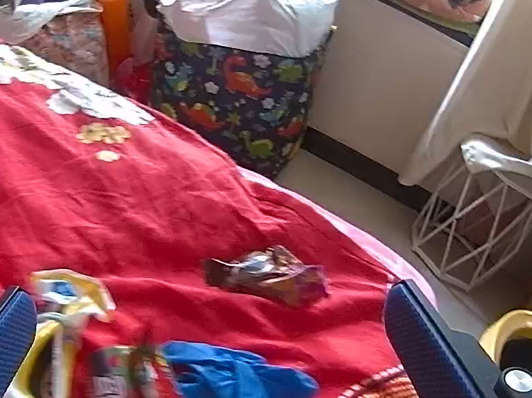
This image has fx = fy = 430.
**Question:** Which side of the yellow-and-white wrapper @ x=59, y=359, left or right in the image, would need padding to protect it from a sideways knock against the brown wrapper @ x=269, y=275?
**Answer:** right

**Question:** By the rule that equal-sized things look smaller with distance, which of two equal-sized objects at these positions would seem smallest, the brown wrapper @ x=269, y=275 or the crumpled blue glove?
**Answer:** the brown wrapper

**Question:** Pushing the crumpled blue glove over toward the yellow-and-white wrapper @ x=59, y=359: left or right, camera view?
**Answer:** left

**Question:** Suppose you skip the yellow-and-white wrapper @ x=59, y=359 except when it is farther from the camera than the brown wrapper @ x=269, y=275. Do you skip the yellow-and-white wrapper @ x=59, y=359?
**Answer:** yes

